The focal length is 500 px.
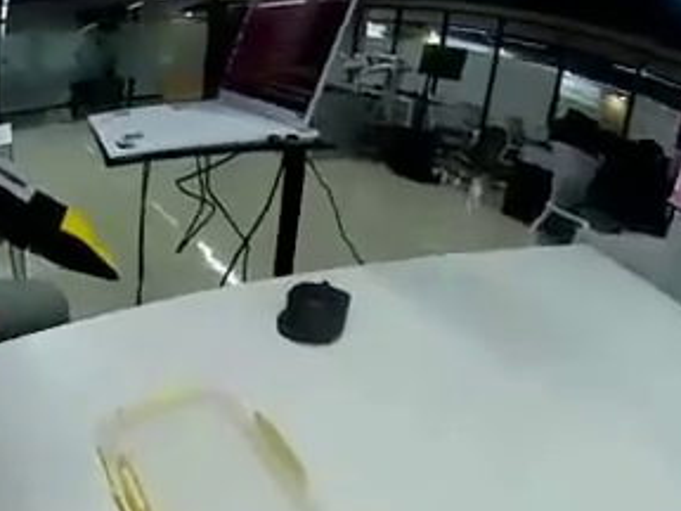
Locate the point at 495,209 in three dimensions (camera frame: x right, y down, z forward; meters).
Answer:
(1.327, -0.451, 4.181)

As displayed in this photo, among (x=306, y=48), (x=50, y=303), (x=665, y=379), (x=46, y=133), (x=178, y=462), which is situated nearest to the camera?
(x=178, y=462)

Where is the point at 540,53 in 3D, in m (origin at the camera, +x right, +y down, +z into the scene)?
(1.995, -2.151, 4.470)

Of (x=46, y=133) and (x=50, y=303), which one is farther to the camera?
(x=46, y=133)

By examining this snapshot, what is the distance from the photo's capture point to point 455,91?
189.15 inches

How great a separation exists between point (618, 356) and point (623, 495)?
0.905 feet

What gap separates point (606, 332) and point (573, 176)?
193.7cm

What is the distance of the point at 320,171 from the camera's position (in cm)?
419.0

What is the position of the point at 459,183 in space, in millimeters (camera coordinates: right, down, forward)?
(1155, -743, 4764)

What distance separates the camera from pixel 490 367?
475 mm

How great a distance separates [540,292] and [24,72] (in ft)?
17.957

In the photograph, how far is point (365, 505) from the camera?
0.947ft

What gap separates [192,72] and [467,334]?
217.85 inches

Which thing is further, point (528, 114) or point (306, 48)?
point (528, 114)

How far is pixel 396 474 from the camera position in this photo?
0.319 m

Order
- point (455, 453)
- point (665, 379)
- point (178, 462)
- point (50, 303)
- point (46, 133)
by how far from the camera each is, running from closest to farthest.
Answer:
point (178, 462), point (455, 453), point (665, 379), point (50, 303), point (46, 133)

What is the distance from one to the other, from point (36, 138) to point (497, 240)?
434.8 centimetres

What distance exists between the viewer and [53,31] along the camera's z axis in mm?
4343

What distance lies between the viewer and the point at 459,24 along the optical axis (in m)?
4.904

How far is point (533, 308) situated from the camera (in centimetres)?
63.8

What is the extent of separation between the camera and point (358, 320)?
1.680 ft

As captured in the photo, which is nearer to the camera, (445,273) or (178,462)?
(178,462)

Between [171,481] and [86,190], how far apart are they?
318.4 cm
